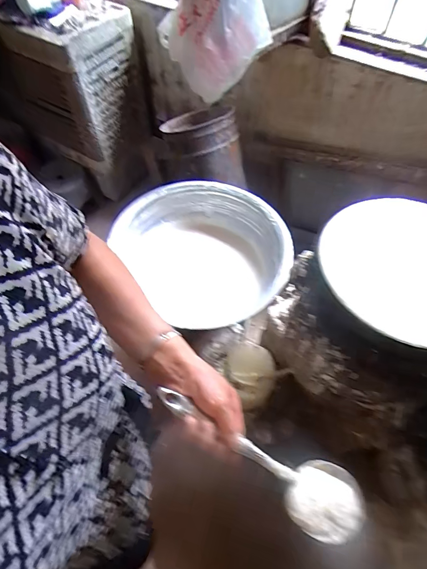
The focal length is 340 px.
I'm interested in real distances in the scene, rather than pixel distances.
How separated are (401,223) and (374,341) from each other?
1.137ft

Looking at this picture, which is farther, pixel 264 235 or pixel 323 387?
pixel 264 235

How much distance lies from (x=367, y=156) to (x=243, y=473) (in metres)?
1.298

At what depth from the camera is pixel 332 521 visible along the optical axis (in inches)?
18.31

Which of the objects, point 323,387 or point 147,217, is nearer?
point 323,387

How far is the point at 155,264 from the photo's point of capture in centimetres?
115.8

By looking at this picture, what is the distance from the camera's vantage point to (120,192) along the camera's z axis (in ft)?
6.999

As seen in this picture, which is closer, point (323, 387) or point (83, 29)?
point (323, 387)

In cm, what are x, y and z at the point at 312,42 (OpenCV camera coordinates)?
(37.3, -91.4, 129.9)

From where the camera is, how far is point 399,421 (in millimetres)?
894

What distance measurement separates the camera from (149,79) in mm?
2098

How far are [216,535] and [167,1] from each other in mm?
2492

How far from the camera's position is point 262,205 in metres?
1.117

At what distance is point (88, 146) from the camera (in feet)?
6.389

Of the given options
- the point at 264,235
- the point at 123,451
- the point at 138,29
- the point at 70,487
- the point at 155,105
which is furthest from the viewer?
the point at 155,105

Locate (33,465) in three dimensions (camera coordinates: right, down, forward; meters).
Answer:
(-0.127, 0.128, 0.242)

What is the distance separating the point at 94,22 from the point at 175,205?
1236 mm

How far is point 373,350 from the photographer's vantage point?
67.4 cm

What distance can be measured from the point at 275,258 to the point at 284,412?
0.634 metres

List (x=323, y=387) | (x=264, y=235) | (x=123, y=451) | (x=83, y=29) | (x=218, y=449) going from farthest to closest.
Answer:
(x=83, y=29), (x=218, y=449), (x=264, y=235), (x=323, y=387), (x=123, y=451)

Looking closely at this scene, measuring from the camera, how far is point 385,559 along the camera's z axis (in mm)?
769

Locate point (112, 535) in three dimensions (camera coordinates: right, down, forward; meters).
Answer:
(-0.129, 0.320, 0.439)

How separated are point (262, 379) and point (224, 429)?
2.113 ft
